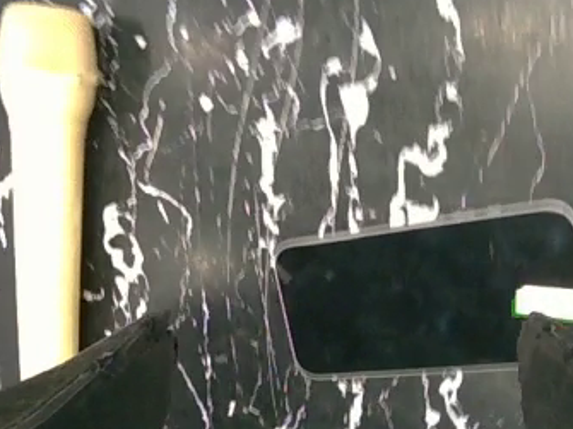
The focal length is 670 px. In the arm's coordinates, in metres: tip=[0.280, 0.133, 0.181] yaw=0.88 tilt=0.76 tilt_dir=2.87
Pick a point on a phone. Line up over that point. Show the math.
Phone: pixel (437, 294)
Where the gripper would land: (480, 225)
Gap right in the image: about -0.020 m
Gap up in the image: about -0.034 m
Image right, in the arm's axes = (cos(yaw), sin(yaw)) = (cos(0.88), sin(0.88)) = (0.637, 0.771)
Image up, in the arm's axes = (-sin(yaw), cos(yaw)) = (-0.771, 0.637)
Move = gap right * image right + gap up * image up = -0.020 * (0.637, 0.771) + (-0.034) * (-0.771, 0.637) = (0.013, -0.037) m
Target = tip + move = (0.280, 0.133) + (0.013, -0.037) = (0.293, 0.096) m
Length of the move = sqrt(0.013^2 + (-0.037)^2) = 0.039 m
Lined up before moving (within 0.02 m)? 0.039 >= 0.02, so no
